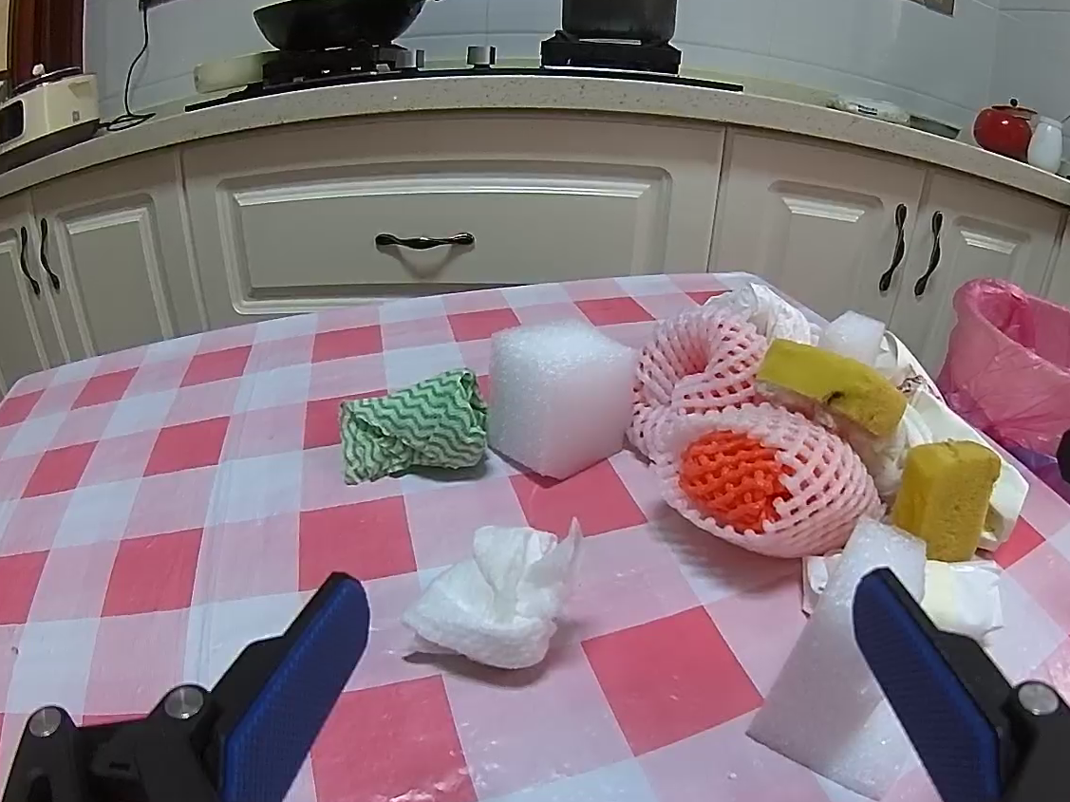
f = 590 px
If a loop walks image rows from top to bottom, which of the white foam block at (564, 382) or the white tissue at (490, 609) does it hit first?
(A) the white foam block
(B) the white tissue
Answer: A
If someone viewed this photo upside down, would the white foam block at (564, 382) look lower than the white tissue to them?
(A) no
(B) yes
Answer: B
